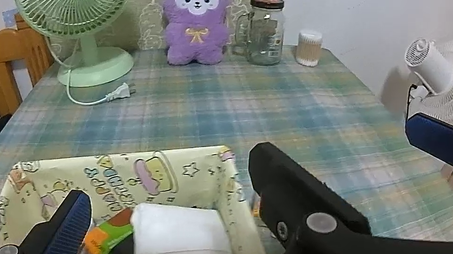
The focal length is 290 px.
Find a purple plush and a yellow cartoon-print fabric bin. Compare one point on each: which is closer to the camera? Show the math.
Purple plush: at (196, 33), depth: about 57.5 cm
Yellow cartoon-print fabric bin: at (199, 177), depth: about 25.2 cm
Comparison: 25.2 < 57.5
Answer: yellow cartoon-print fabric bin
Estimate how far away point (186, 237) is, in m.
0.19
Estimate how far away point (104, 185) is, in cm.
24.4
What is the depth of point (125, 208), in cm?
24.2
